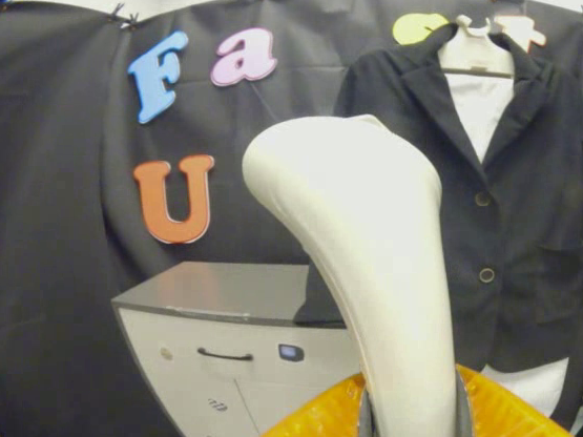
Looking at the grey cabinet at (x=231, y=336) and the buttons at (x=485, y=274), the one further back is the grey cabinet.
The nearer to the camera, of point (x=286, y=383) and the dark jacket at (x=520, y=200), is the dark jacket at (x=520, y=200).
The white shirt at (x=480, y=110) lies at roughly 437 millimeters from the camera.
